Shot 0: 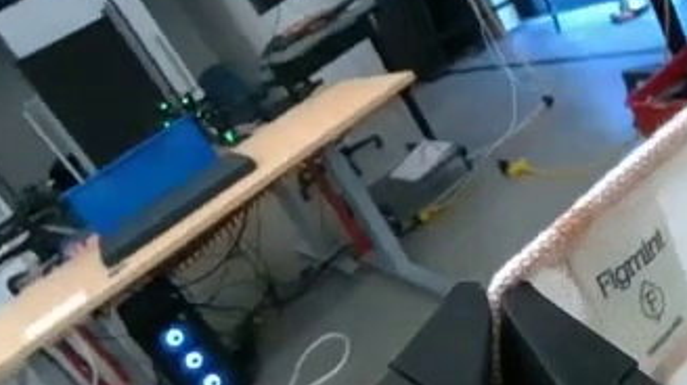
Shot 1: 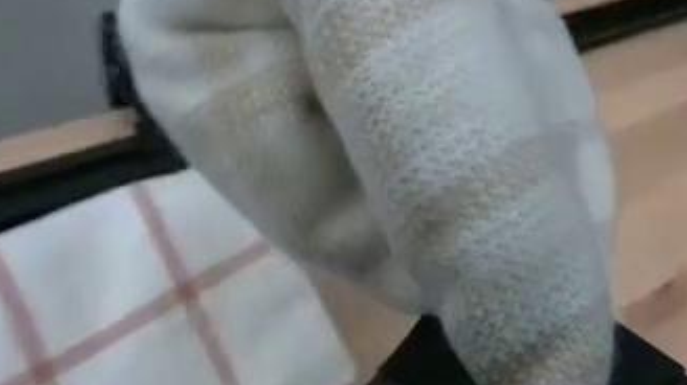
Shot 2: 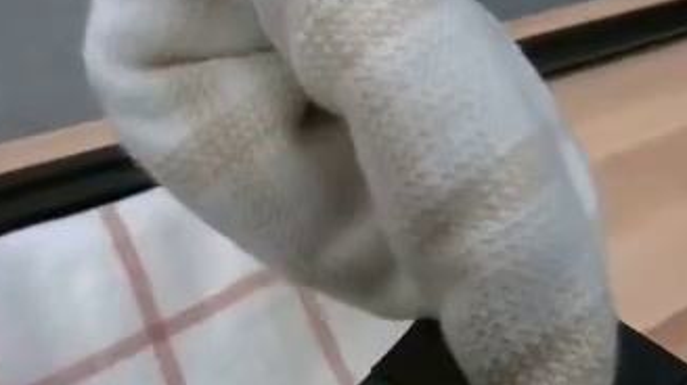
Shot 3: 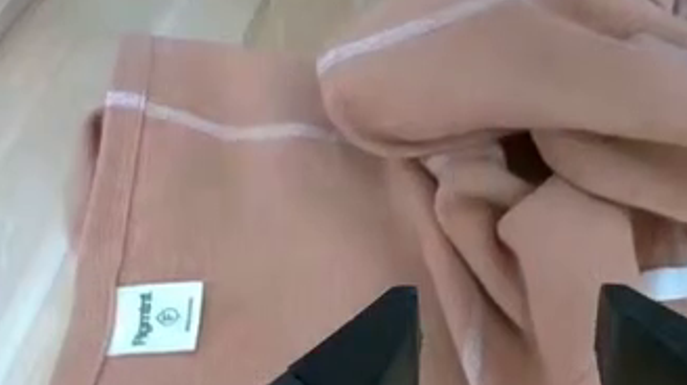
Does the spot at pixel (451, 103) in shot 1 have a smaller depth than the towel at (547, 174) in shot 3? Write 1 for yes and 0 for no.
1
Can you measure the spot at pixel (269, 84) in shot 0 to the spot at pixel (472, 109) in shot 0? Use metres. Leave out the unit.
1.36
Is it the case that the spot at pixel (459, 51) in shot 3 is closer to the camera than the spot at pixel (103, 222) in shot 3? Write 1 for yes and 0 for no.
1
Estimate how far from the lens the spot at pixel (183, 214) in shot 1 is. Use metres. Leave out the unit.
0.29
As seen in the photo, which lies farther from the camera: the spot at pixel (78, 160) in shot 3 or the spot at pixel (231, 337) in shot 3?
spot at pixel (78, 160) in shot 3
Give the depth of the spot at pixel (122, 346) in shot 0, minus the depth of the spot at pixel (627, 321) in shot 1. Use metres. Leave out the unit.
2.55
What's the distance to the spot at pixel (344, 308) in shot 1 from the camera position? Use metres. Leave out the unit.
0.30
